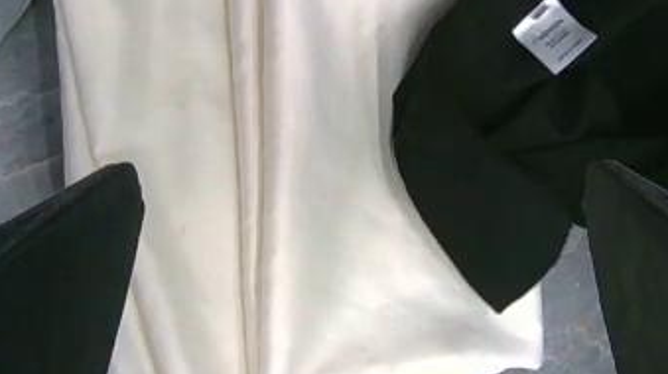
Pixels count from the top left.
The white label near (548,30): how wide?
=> Approx. 3.3 cm.
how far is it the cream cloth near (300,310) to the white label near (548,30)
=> Approx. 18.0 cm.
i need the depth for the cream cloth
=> Approx. 33.6 cm.
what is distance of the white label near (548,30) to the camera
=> Approx. 38.5 cm.
